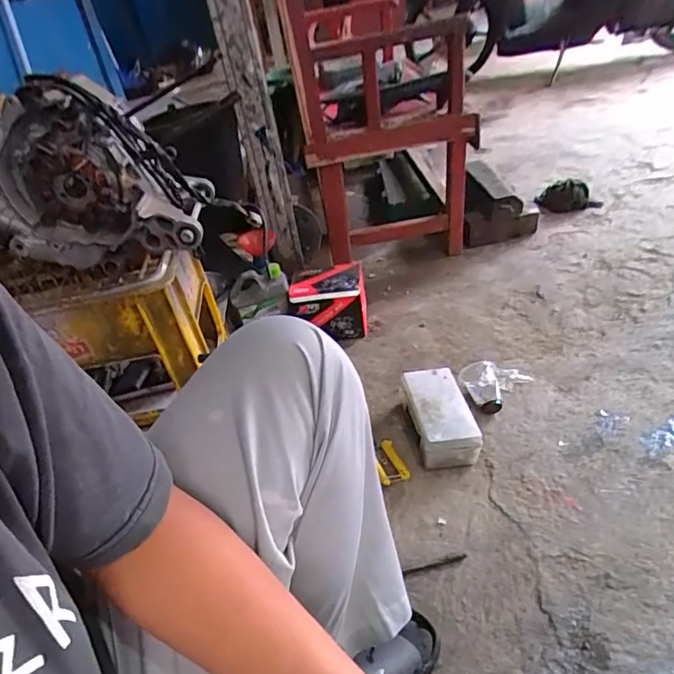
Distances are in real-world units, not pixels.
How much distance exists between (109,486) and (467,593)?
22.83 inches

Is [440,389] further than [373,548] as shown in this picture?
Yes

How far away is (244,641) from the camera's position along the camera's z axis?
28.7cm

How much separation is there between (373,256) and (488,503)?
3.118 ft

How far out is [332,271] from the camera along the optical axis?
4.239ft

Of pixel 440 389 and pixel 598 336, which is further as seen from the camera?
pixel 598 336

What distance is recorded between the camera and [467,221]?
1661mm

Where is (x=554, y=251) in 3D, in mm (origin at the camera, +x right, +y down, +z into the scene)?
(633, -235, 1549)

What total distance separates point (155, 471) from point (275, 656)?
14.6 centimetres

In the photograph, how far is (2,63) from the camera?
1.710 metres

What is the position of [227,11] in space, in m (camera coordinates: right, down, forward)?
(-0.217, -0.617, 1.072)

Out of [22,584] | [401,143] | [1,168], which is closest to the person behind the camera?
[22,584]

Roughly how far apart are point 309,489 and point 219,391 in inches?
4.30

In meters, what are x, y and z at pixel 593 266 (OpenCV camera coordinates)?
(0.699, -0.178, 1.443)

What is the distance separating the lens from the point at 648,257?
1.456 metres

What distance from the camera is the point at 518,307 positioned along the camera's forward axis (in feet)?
4.191

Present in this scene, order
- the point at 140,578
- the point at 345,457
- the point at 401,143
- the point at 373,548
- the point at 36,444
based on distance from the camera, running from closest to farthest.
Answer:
the point at 36,444 → the point at 140,578 → the point at 345,457 → the point at 373,548 → the point at 401,143

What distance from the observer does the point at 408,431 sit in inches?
37.76

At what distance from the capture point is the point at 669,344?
112.3 centimetres

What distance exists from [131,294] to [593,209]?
1.636m

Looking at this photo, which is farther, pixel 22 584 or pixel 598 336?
pixel 598 336

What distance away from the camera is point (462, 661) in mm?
594

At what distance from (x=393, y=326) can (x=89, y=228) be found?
29.02 inches
